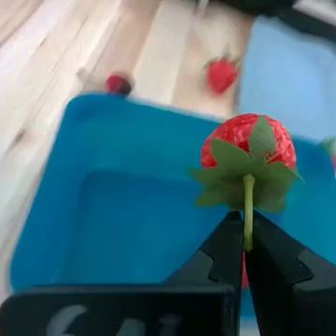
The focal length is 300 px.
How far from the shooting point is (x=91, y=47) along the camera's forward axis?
32.3 centimetres

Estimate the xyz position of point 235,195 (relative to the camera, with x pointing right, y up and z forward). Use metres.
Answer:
(0.025, -0.010, 0.108)

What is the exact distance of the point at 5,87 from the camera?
0.882 ft

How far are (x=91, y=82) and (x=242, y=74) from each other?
6.91 inches

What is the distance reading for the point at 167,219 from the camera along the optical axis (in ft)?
0.757

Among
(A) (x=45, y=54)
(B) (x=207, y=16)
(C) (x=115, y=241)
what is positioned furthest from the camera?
(B) (x=207, y=16)

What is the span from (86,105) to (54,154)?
0.040 meters

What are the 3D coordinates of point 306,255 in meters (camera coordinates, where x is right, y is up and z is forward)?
(0.032, -0.020, 0.066)

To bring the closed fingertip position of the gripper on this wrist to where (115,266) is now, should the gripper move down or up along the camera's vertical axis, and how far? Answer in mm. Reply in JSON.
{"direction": "down", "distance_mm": 44}

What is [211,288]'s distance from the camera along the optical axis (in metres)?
0.034

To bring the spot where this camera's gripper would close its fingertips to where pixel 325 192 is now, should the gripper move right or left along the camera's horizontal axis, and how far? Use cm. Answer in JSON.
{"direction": "right", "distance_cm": 9.1}

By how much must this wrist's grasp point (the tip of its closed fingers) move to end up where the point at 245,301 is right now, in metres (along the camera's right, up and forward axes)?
(0.028, -0.074, 0.098)

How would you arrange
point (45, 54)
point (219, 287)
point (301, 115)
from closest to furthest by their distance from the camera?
point (219, 287) → point (45, 54) → point (301, 115)

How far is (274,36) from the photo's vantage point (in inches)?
17.01

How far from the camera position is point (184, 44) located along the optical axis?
1.215 ft

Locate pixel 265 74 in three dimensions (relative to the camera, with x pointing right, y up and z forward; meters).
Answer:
(0.124, 0.118, 0.370)

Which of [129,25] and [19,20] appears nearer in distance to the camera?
[19,20]

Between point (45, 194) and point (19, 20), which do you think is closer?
point (45, 194)

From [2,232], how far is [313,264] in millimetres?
195

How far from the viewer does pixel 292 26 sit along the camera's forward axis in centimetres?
45.6

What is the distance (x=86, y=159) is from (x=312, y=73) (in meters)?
0.338

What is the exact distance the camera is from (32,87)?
275mm

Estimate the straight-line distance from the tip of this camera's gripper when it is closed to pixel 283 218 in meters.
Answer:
0.165

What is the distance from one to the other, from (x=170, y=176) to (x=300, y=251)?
18.2 centimetres

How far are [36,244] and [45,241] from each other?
0.010m

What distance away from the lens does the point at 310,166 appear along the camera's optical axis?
0.226 m

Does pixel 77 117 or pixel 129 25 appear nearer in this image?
pixel 77 117
